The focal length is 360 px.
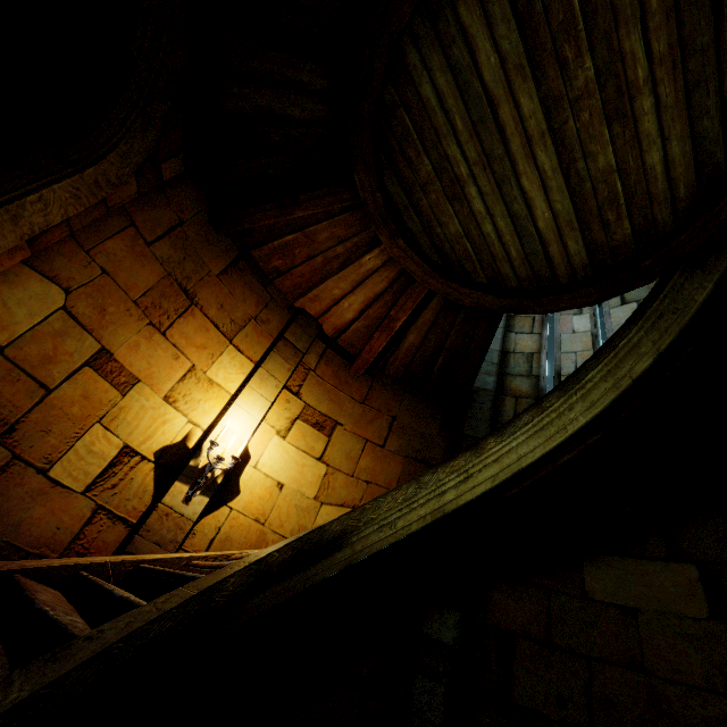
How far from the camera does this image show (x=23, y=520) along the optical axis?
3439 millimetres

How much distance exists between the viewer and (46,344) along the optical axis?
144 inches

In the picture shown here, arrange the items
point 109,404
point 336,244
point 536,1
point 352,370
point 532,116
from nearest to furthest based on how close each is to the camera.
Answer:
point 536,1 → point 532,116 → point 109,404 → point 336,244 → point 352,370

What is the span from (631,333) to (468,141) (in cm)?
246

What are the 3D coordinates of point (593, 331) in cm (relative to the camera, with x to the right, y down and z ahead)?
(461, -65, 728)

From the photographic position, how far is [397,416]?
6.55 metres

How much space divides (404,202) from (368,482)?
13.3ft

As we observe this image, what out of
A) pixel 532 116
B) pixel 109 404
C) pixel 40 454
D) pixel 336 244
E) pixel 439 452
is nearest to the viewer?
pixel 532 116

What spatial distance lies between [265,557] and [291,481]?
120 inches

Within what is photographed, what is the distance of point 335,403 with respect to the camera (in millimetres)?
6285

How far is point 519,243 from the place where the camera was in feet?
13.7

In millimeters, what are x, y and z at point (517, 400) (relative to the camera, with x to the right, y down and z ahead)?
(2871, 689, 6781)

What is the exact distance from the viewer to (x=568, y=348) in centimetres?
730

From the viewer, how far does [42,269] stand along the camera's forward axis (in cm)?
359

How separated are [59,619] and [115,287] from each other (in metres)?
3.33

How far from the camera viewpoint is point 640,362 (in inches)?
135

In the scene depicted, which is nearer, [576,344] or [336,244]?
[336,244]

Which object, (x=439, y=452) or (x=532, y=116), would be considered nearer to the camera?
(x=532, y=116)

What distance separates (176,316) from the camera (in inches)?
192

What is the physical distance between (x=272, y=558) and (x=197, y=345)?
3.57 m

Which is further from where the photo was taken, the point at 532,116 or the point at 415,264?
the point at 415,264

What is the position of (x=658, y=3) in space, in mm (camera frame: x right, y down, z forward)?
(2140, -2610, 2639)

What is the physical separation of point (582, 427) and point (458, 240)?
248 centimetres
